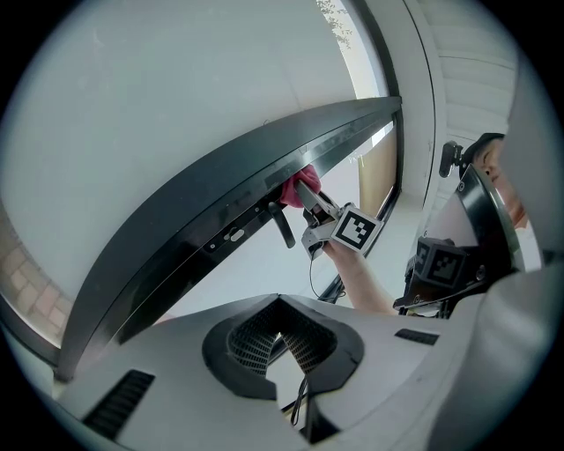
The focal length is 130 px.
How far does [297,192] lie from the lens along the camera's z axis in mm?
291

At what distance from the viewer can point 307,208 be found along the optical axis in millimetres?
272

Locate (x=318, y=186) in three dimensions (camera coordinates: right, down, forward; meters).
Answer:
(0.083, -0.075, 0.286)

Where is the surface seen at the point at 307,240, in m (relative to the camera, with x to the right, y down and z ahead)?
(0.058, 0.045, 0.294)

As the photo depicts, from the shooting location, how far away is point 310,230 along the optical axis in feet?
0.921

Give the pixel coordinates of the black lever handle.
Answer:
(282, 225)

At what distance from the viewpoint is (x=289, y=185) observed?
0.289 m

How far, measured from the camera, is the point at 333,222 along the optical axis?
238 mm

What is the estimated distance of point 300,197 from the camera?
0.285m

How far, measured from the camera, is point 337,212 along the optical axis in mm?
247

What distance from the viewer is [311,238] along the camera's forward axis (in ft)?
0.926
